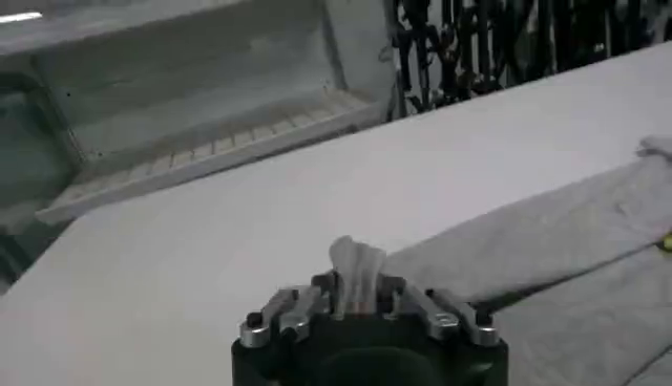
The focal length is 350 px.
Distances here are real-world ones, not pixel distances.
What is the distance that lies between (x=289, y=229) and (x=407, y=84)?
39.11 inches

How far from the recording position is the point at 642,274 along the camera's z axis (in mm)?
232

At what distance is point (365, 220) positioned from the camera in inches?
14.53

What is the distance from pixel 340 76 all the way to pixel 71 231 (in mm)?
975

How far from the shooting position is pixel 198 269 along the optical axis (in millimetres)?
356

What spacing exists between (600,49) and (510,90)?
83.4cm

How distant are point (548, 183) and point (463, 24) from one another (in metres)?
0.947

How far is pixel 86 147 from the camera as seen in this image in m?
1.106

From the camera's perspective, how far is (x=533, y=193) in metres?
0.345

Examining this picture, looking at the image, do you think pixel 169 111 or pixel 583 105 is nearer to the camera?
pixel 583 105

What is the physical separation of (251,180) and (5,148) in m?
0.727

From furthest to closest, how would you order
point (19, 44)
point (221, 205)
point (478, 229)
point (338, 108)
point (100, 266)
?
point (338, 108)
point (19, 44)
point (221, 205)
point (100, 266)
point (478, 229)

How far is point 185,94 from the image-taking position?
3.769 ft

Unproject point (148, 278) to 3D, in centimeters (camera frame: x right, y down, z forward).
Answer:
(-19.7, 8.4, 35.9)

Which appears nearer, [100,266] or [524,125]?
[100,266]

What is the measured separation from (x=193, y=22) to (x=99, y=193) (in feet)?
1.989

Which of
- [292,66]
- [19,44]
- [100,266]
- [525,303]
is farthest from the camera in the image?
[292,66]

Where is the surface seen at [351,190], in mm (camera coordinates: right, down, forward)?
(18, -9, 436)

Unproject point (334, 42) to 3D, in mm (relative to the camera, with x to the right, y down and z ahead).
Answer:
(-9, -538, 1198)

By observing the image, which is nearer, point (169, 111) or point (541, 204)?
point (541, 204)

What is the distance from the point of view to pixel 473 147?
1.544 ft

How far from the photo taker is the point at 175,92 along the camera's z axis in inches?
44.76

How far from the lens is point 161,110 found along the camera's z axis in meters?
1.142
